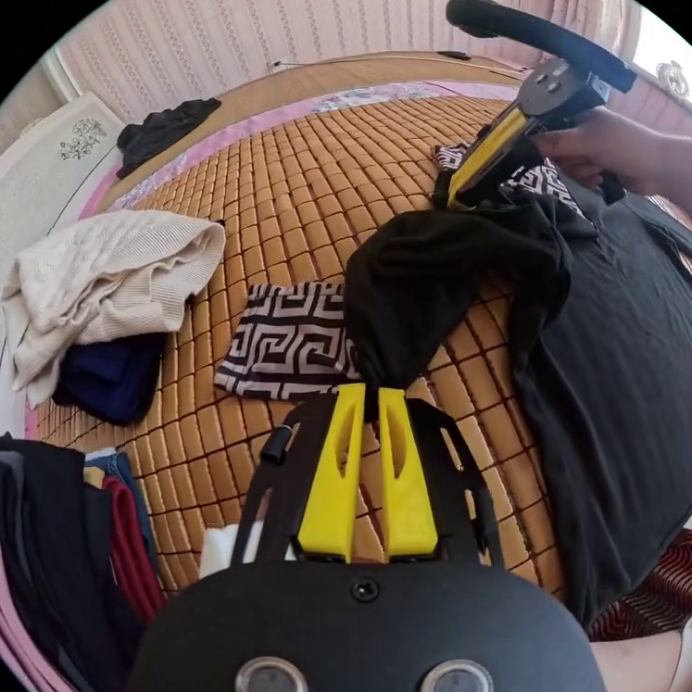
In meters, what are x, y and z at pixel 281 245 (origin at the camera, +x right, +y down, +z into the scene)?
(-0.071, -0.109, 0.271)

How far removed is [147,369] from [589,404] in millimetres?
397

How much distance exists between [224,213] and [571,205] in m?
0.458

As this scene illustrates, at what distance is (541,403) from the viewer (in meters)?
0.154

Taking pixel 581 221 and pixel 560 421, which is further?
pixel 581 221

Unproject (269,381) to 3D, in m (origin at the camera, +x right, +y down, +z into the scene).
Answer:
(-0.063, 0.027, 0.206)

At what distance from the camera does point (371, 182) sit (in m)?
0.291

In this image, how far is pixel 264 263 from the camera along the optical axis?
0.872 ft

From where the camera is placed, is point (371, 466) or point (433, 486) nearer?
point (433, 486)

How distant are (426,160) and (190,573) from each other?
0.544m

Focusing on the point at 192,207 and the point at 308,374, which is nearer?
the point at 308,374

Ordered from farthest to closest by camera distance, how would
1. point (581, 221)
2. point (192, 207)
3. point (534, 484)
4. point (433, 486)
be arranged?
point (192, 207), point (581, 221), point (534, 484), point (433, 486)

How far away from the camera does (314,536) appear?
56 millimetres

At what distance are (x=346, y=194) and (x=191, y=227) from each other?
176 millimetres

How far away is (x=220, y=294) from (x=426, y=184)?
0.867 ft

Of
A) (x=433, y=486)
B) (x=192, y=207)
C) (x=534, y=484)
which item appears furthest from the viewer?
(x=192, y=207)

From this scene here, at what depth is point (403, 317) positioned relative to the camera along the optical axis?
191mm

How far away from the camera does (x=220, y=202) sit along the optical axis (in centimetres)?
34.4

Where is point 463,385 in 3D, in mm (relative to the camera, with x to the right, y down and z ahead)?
(86, 28, 175)

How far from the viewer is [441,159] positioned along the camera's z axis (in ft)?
0.928

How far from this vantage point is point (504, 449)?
15.1 cm

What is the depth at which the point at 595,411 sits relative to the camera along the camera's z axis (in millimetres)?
143
